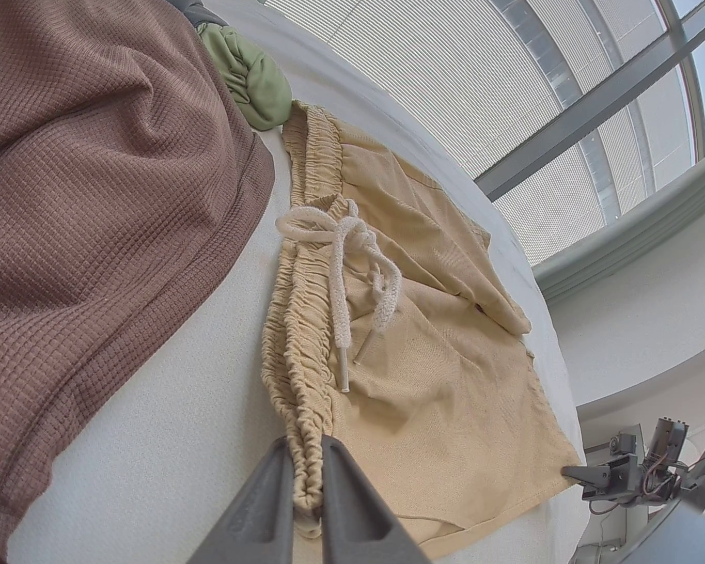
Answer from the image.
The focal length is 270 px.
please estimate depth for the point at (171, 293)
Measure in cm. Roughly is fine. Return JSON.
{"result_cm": 9}
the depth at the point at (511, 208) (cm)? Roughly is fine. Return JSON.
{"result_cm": 142}
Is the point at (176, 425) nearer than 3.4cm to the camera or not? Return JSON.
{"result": false}
